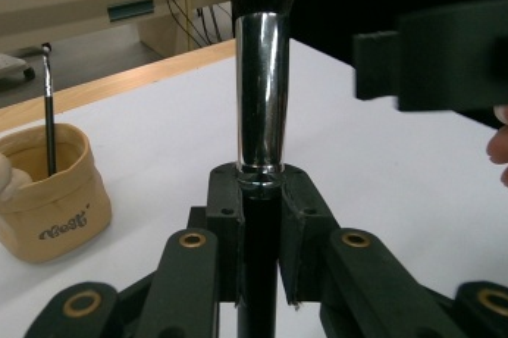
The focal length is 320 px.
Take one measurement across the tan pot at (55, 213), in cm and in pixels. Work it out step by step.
Real size ≈ 9.7 cm
Opposite edges: (21, 132), (64, 252)
Size in pixels = √((64 − 21)² + (252 − 132)²) = 127 px
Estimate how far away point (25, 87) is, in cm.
163.5
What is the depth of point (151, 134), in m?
0.363
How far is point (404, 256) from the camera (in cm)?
25.1
